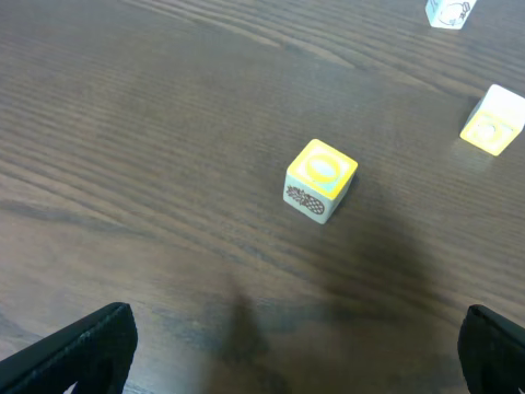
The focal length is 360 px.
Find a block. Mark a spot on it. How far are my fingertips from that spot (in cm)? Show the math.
Where the fingertips would meet: pixel (291, 323), depth: about 9.5 cm
Block: pixel (322, 169), depth: about 19.2 cm
Forward = object depth - fingertip depth = 19.2 - 9.5 = 9.7 cm
Right of the fingertips: about 1.6 cm
Down from the fingertips: about -4.9 cm
Total distance = sqrt(forward^2 + right^2 + down^2) = sqrt(9.7^2 + 1.6^2 + (-4.9)^2) = 11.0 cm
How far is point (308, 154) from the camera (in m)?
0.195
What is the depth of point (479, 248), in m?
0.212
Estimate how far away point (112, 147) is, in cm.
22.1
